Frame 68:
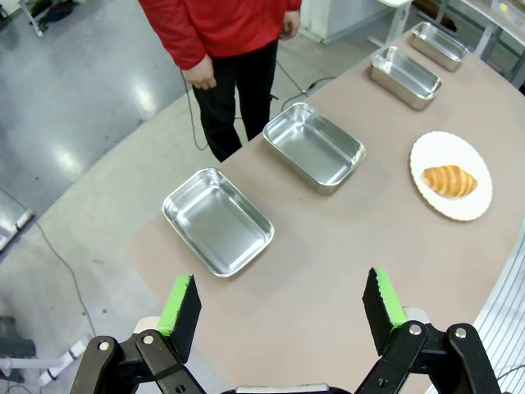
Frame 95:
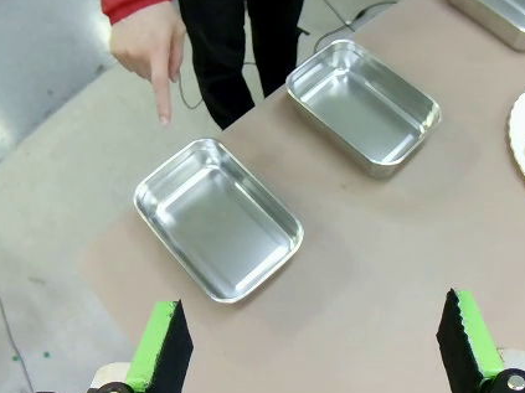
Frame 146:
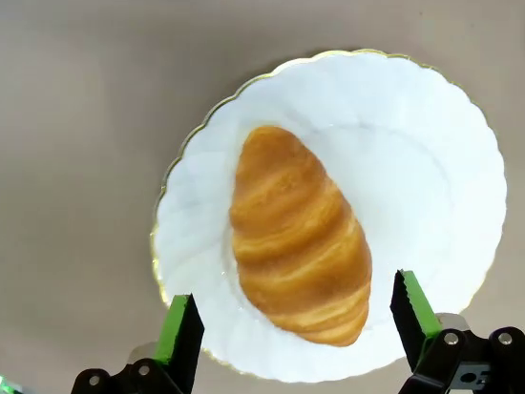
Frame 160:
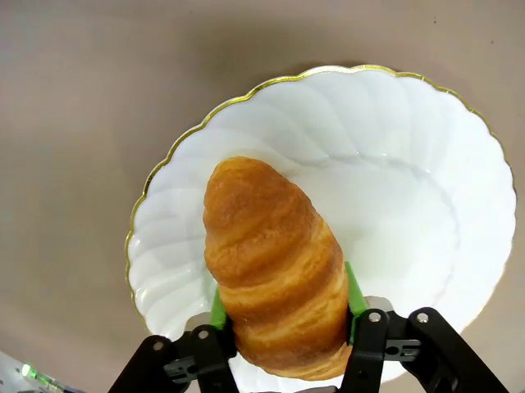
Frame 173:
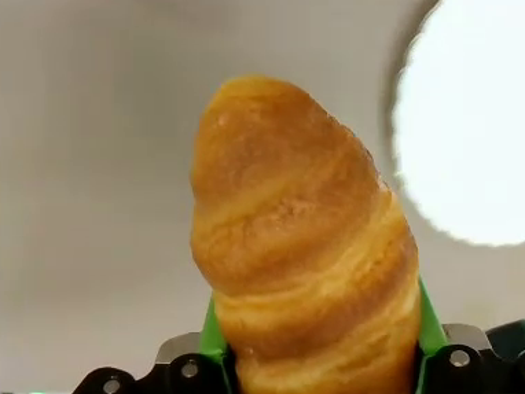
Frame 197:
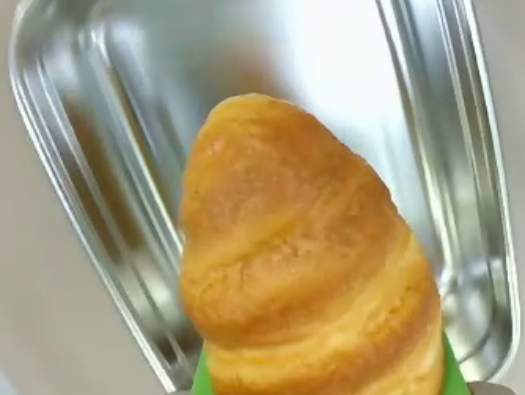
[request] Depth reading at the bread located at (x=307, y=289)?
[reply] about 9.7 centimetres
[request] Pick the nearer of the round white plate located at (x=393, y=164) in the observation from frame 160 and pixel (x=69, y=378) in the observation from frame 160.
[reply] the round white plate located at (x=393, y=164) in the observation from frame 160
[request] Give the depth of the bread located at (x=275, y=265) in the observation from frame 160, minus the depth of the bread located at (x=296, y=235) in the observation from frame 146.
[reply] -4.9 centimetres
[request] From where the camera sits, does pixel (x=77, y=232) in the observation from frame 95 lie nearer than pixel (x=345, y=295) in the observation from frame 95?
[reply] no
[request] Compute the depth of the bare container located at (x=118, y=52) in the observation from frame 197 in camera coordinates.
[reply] about 19.7 centimetres
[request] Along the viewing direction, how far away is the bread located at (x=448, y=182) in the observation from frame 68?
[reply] about 52.7 centimetres
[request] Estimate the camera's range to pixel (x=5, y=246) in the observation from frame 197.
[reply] about 23.1 centimetres
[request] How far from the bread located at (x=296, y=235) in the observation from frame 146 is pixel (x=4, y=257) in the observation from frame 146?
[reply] about 19.8 centimetres
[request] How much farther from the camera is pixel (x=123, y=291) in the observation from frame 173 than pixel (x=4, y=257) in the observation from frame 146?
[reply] 14.5 centimetres
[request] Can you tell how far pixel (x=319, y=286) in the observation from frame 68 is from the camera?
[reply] about 49.5 centimetres
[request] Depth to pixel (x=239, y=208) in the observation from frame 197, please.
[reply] about 10.1 centimetres
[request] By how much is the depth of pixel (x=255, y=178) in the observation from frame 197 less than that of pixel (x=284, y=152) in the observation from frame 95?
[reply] 48.7 centimetres
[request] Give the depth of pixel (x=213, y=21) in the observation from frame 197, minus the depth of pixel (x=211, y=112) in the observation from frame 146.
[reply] 3.9 centimetres
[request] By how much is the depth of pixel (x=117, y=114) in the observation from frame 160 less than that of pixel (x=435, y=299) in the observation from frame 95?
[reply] 37.6 centimetres
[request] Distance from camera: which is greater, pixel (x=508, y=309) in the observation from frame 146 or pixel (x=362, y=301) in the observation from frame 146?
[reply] pixel (x=508, y=309) in the observation from frame 146
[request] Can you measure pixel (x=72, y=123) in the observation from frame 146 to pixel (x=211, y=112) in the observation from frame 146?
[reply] about 7.7 centimetres
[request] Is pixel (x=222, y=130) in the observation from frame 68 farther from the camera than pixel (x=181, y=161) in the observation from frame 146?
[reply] yes
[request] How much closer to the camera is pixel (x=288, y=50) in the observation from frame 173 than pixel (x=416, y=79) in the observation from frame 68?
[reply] 43.3 centimetres
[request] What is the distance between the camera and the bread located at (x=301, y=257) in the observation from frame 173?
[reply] about 9.7 centimetres
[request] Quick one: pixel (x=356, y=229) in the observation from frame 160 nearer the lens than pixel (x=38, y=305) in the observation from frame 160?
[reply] yes
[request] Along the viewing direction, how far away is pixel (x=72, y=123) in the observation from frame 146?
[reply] about 16.1 centimetres
